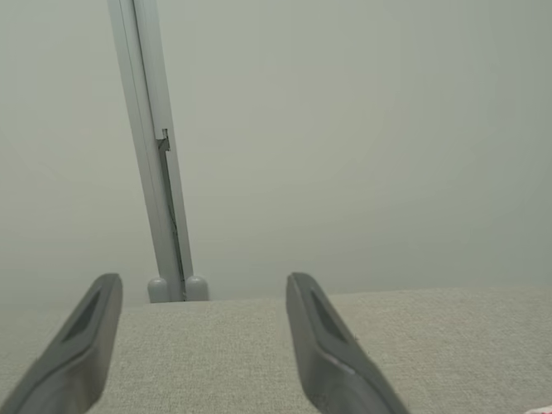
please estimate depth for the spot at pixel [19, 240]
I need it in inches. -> 26.2
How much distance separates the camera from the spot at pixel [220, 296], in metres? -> 0.722
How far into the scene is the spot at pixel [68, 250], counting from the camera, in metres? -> 0.679
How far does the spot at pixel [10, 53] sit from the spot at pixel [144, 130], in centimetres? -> 23.4
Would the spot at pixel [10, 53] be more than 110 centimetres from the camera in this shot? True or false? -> False
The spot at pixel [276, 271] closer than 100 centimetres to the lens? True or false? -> True
